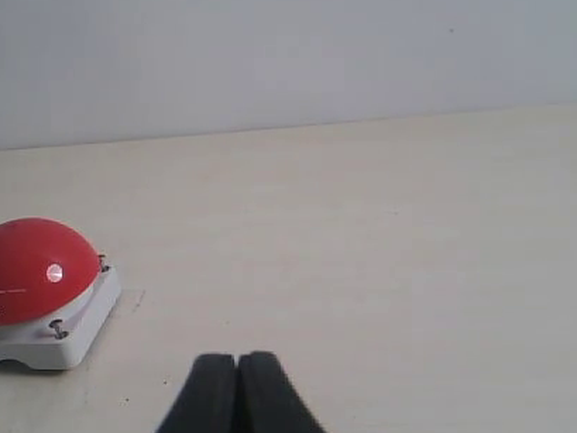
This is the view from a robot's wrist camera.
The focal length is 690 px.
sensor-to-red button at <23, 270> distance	40.1 cm.
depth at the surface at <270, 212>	55.9 cm.
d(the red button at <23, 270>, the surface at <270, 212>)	21.5 cm.
